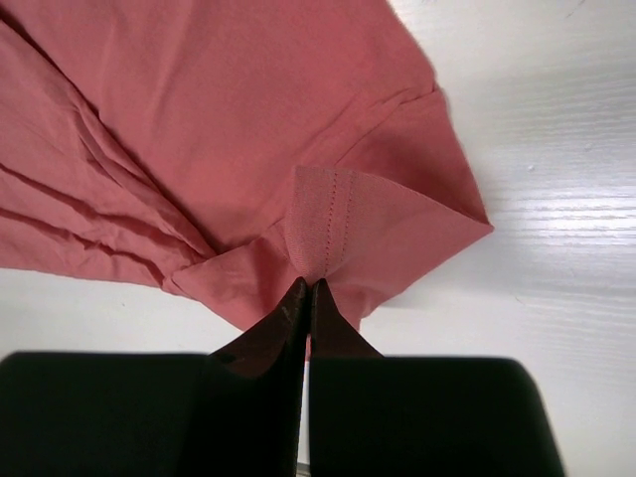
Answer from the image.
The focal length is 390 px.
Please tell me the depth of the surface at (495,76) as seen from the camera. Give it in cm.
16.0
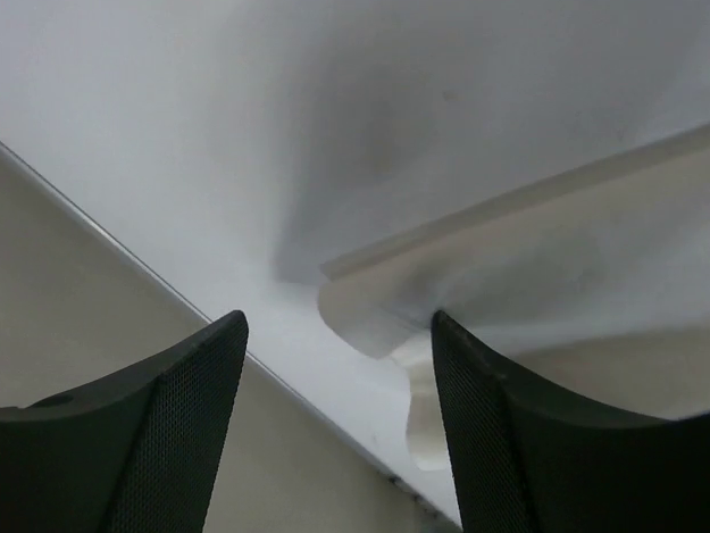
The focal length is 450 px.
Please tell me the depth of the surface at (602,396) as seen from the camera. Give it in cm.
14.8
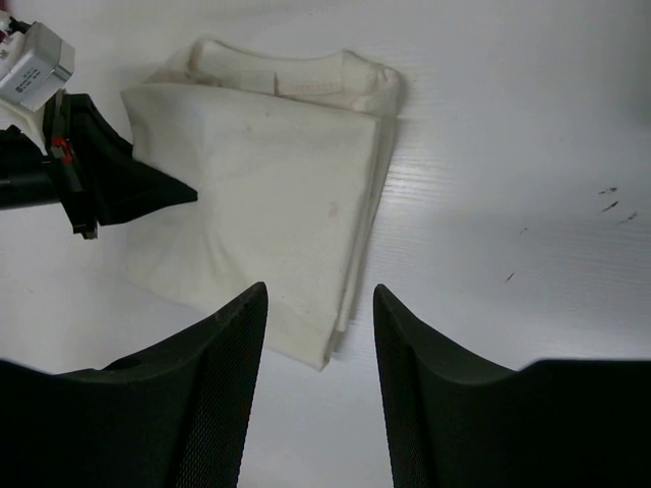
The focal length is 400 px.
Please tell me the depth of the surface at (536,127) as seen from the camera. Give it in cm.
27.7
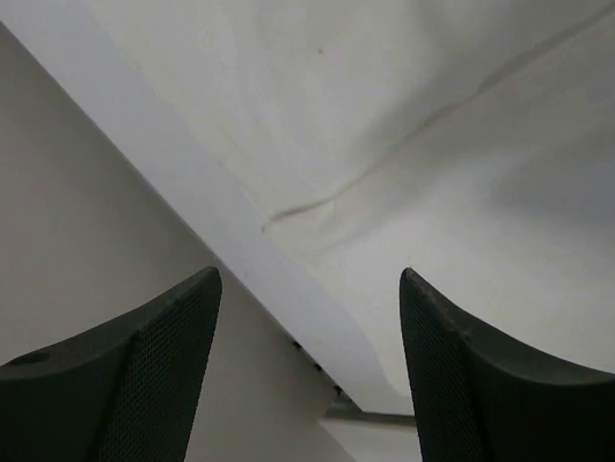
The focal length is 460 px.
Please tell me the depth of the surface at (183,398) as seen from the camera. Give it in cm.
11.0
